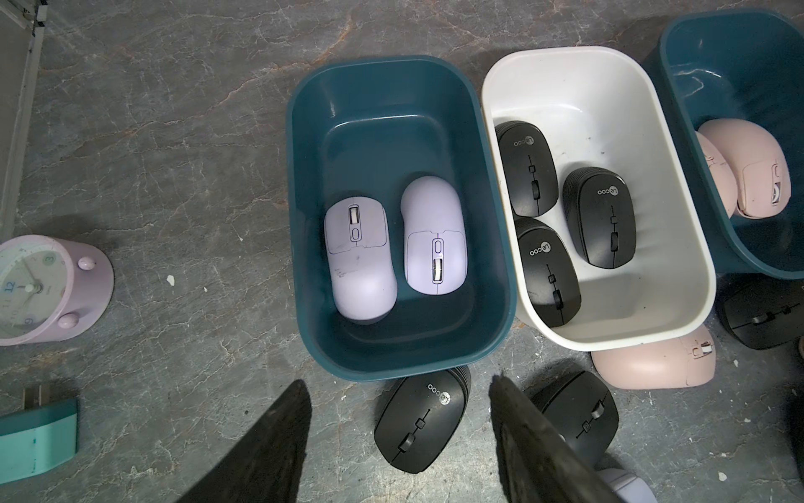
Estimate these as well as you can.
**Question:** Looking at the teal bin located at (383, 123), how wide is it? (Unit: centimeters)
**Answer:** Roughly 16.6cm.

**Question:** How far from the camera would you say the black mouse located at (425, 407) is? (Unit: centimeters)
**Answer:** Roughly 22.8cm.

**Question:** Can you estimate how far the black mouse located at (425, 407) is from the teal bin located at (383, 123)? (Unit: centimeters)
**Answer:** Roughly 25.9cm.

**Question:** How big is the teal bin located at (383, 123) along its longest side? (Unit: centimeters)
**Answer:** Roughly 24.6cm.

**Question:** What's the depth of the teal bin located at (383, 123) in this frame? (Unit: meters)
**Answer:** Roughly 0.303m.

